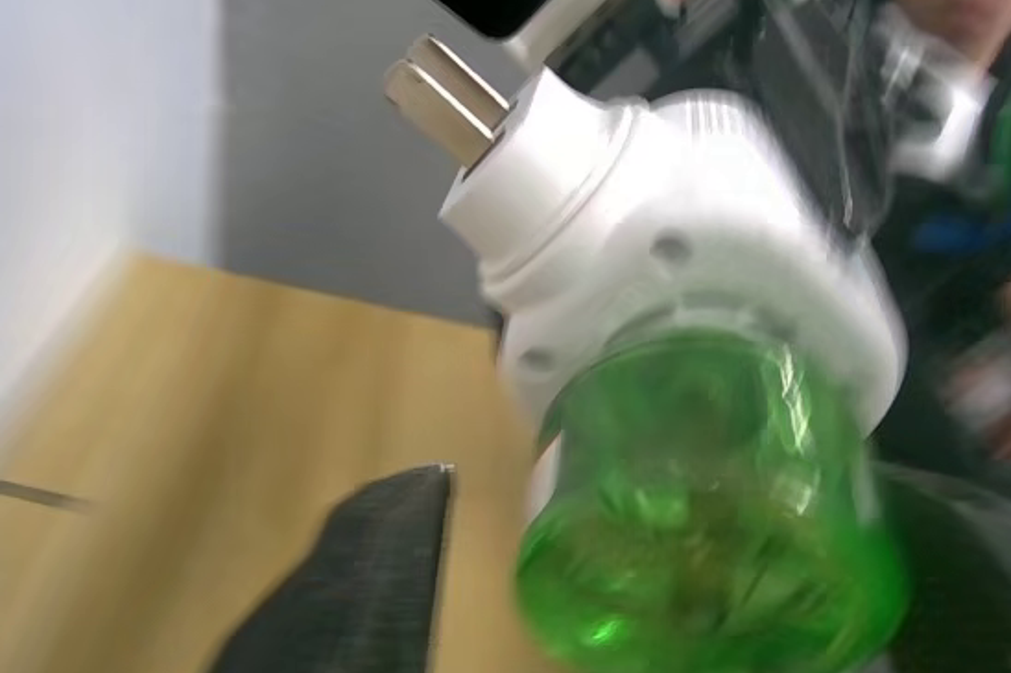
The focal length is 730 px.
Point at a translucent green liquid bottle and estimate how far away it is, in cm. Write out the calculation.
Position in the image: (707, 563)
Opposite edges: (535, 517), (877, 517)
Apparent size = 877 - 535 = 342 px
Physical size ≈ 3.7 cm
Distance = focal length × physical size / apparent size = 730 × 3.7 / 342 = 7.9 cm
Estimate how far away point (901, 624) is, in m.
0.077
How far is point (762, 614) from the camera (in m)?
0.077
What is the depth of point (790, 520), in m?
0.070
